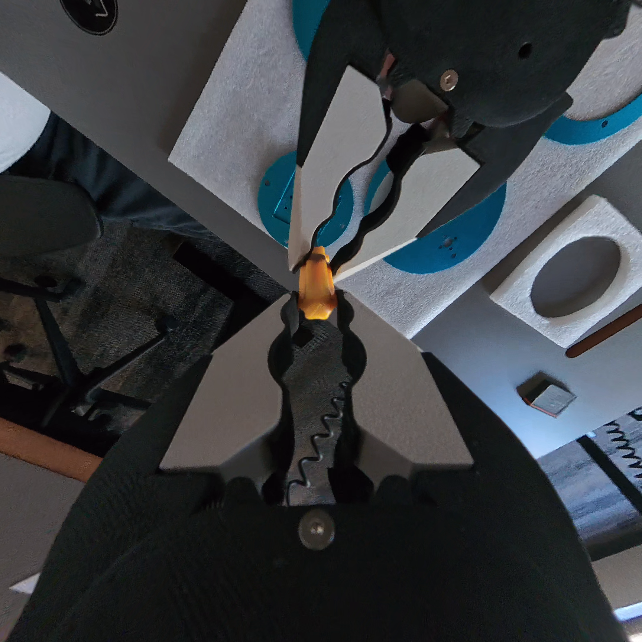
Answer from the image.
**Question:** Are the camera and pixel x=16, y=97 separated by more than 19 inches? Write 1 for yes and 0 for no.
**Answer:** 0

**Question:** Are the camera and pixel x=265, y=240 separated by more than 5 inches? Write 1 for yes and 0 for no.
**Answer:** 1

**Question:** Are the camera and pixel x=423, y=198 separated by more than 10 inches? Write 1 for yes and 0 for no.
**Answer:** 0

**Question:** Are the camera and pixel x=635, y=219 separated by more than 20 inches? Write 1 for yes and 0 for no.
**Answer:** 0

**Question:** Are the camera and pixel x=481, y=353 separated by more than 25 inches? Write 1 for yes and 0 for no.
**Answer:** 0

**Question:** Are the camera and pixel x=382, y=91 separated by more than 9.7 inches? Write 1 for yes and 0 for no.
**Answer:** 0

